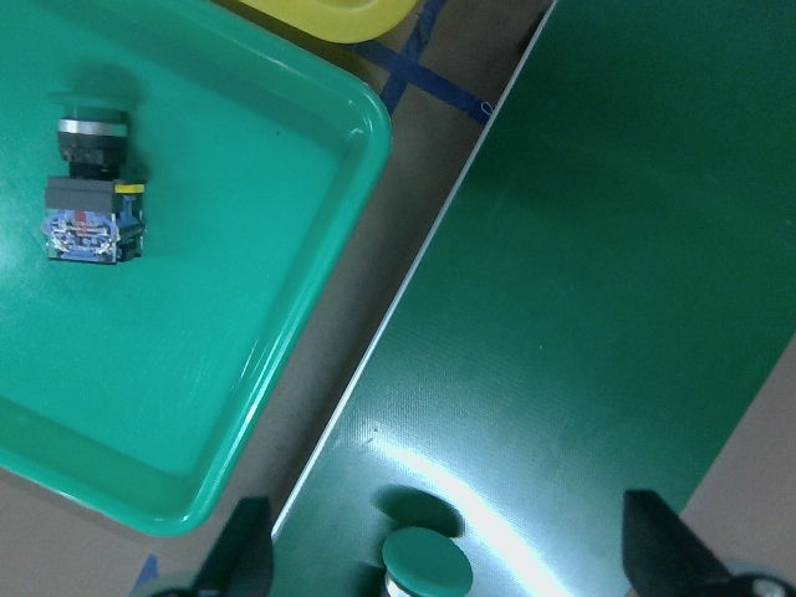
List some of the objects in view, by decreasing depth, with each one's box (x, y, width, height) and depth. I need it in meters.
green plastic tray: [0, 0, 391, 535]; 0.311 m
green push button: [382, 527, 91, 70]; 0.232 m
green conveyor belt: [274, 0, 522, 597]; 0.231 m

